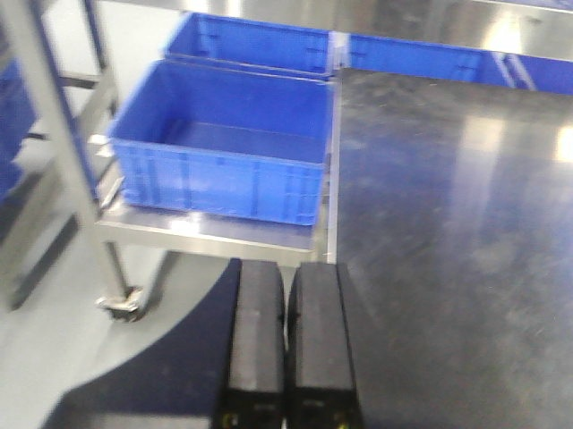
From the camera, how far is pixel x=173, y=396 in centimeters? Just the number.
6.4
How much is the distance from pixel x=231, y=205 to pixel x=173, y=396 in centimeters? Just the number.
87.3
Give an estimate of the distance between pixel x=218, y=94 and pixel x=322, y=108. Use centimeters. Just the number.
27.0
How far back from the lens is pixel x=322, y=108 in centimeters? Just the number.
112.5
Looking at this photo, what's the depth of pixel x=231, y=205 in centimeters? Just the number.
93.4
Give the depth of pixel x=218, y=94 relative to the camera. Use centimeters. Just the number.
114.6
